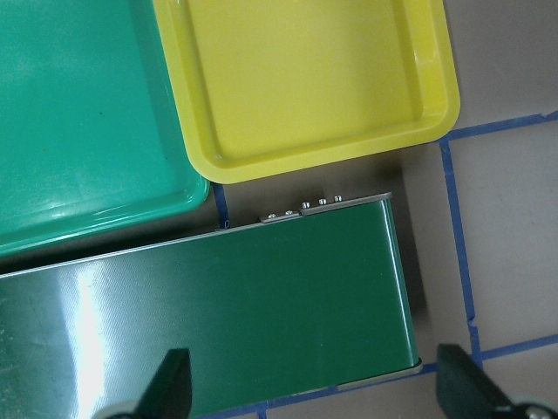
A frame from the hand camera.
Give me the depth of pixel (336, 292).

Looks like 32.0cm.

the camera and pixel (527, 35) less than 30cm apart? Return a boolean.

false

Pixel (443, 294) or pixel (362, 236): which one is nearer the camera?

Pixel (362, 236) is the nearer one.

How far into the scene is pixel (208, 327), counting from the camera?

Looks like 31.5cm.

